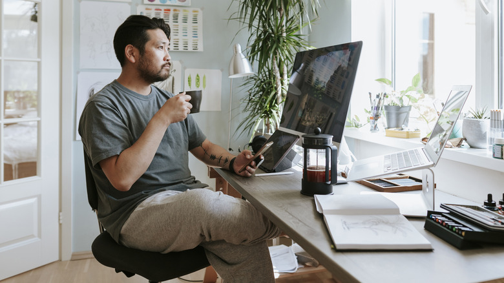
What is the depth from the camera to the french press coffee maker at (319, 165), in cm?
122.5
